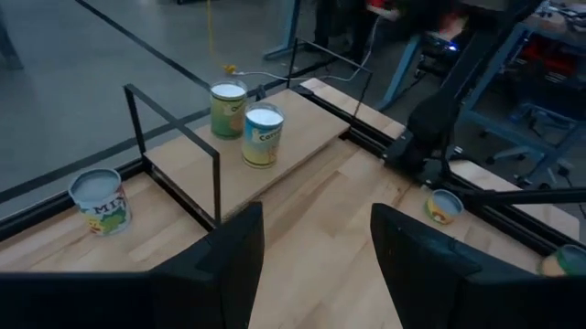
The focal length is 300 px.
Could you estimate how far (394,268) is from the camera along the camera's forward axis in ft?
0.285

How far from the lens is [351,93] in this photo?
265.8 cm

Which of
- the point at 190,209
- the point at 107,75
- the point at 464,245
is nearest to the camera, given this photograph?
the point at 464,245

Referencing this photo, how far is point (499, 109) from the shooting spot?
210.1 cm

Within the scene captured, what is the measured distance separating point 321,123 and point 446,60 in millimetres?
3425

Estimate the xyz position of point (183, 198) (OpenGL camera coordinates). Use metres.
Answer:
(-0.189, -0.054, -0.501)

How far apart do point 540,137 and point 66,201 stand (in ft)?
8.268

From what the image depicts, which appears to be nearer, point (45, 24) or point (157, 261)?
point (157, 261)

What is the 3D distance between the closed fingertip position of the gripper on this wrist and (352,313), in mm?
383

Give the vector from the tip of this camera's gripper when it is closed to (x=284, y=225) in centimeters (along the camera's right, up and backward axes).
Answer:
(-2.9, -8.3, -41.2)

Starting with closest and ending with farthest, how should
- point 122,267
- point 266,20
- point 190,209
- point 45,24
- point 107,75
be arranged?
point 122,267 → point 190,209 → point 107,75 → point 45,24 → point 266,20

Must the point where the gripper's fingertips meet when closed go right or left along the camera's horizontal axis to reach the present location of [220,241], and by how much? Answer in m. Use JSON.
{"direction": "left", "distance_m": 0.028}

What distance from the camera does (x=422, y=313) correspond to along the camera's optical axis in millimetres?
72

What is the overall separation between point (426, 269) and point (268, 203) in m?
0.489

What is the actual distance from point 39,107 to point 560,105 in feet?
11.451

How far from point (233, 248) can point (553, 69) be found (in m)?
3.075

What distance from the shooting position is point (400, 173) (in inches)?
26.92

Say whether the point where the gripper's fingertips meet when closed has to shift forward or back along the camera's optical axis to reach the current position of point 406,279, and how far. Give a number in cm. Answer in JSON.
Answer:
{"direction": "back", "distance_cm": 3.0}

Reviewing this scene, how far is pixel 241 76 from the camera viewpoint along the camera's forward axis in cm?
259.5

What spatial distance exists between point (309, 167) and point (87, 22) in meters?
3.300

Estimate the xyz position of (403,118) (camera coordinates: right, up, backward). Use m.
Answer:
(0.912, 0.412, -2.489)

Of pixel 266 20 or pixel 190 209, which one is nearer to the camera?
pixel 190 209

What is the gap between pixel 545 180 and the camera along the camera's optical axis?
2133mm

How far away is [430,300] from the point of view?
0.069 metres

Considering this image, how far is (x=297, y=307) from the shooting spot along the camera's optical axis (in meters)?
0.424

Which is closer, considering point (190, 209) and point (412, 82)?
point (190, 209)

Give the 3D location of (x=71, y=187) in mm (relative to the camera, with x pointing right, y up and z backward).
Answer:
(-306, -28, -402)
